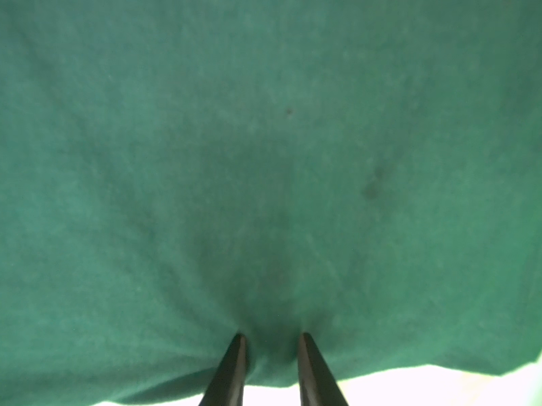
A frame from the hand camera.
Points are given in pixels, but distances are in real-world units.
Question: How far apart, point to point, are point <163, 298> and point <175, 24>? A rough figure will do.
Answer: distance from point <163, 298> to point <175, 24> is roughly 3 in

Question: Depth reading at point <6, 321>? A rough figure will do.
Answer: Along the camera's viewing axis, point <6, 321> is 3 in out.

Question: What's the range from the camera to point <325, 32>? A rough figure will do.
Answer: Point <325, 32> appears at a camera distance of 3 in.

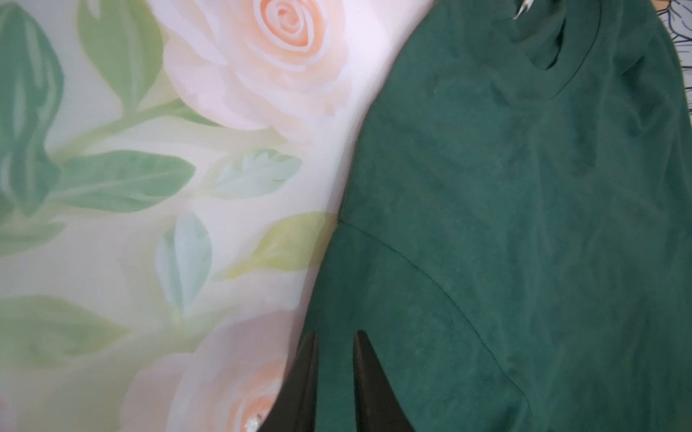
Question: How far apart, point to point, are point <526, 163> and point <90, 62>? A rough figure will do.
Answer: distance from point <526, 163> to point <90, 62> is roughly 10 in

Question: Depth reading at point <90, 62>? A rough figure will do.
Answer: Along the camera's viewing axis, point <90, 62> is 3 in out.

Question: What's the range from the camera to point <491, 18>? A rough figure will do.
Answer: Point <491, 18> appears at a camera distance of 7 in.

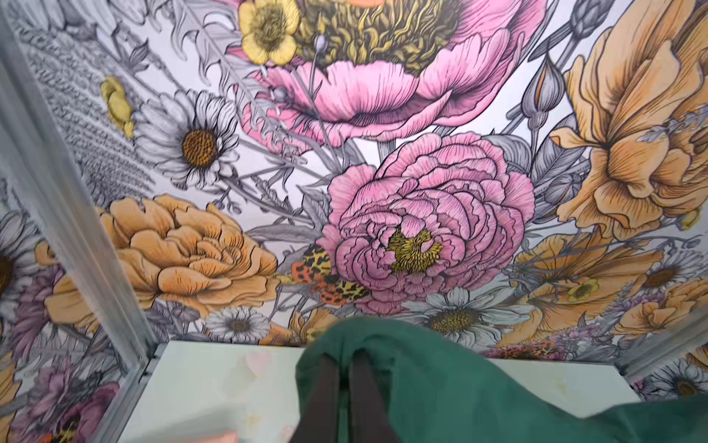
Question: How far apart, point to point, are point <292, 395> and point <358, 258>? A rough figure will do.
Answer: distance from point <292, 395> to point <358, 258> is roughly 12 in

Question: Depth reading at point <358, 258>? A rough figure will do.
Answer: Along the camera's viewing axis, point <358, 258> is 16 in out.

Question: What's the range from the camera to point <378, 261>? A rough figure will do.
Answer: Point <378, 261> appears at a camera distance of 17 in.

